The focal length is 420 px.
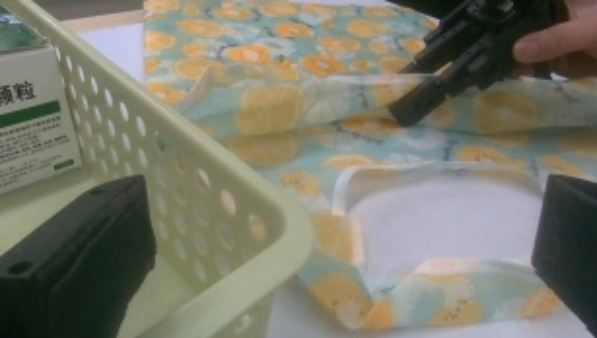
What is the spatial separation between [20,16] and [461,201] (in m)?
0.293

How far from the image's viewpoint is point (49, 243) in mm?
66

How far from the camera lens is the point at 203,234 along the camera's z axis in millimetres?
167

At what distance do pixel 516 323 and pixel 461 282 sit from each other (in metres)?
0.030

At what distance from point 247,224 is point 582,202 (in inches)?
3.73

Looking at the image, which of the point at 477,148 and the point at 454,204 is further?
the point at 477,148

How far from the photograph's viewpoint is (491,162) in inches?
12.03

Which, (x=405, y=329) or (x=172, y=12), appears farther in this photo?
(x=172, y=12)

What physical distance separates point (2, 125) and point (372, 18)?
0.438 m

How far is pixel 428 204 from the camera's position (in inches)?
10.52

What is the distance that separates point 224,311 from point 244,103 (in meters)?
0.209

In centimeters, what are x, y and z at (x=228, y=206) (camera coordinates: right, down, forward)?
(-2.4, 1.3, 14.6)

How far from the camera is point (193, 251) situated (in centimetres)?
17.8

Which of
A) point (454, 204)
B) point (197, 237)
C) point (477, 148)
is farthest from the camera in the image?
point (477, 148)

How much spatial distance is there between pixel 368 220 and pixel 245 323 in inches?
5.10

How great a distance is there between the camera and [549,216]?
0.086 metres

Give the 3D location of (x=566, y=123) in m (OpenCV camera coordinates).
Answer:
(0.217, -0.037, 0.338)

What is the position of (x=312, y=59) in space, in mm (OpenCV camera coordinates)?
(13, -107, 409)

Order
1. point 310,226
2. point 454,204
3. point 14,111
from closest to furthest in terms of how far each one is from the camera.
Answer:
point 310,226 < point 14,111 < point 454,204

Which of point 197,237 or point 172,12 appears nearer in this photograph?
point 197,237

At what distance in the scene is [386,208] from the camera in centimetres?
25.9

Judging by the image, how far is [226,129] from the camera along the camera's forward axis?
29.0 cm

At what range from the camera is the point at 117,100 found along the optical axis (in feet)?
0.610
